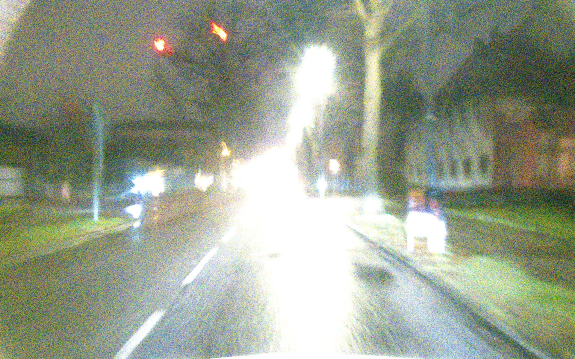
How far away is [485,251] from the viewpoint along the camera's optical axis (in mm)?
9289

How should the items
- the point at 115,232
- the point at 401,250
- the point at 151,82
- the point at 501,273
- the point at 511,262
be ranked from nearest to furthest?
the point at 501,273 < the point at 511,262 < the point at 401,250 < the point at 115,232 < the point at 151,82

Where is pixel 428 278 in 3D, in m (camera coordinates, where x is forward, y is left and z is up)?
(7.22, -2.04, -1.45)

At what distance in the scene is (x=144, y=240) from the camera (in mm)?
11669

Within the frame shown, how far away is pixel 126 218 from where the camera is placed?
16018 millimetres

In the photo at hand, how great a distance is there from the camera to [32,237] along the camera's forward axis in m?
10.9

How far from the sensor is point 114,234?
1340cm

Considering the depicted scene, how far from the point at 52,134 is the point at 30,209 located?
2166 centimetres

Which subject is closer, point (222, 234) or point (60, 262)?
point (60, 262)

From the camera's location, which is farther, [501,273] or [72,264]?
[72,264]

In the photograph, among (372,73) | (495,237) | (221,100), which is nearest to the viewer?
(495,237)

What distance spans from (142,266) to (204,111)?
118 feet

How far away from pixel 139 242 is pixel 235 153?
45218 millimetres

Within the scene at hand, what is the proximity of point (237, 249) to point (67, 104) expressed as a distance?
34610mm

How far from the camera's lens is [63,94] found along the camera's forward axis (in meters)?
38.0

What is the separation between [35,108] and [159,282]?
119 feet

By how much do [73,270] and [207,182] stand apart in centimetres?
4832

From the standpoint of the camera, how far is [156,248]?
10.3 metres

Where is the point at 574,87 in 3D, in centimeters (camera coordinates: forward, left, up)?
(3498, -2043, 614)

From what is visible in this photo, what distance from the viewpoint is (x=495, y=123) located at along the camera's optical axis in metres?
34.6

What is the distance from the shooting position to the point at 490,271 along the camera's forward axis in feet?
23.3

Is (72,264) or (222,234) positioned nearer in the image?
(72,264)

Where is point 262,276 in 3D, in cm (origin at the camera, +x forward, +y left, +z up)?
(742, 45, -147)
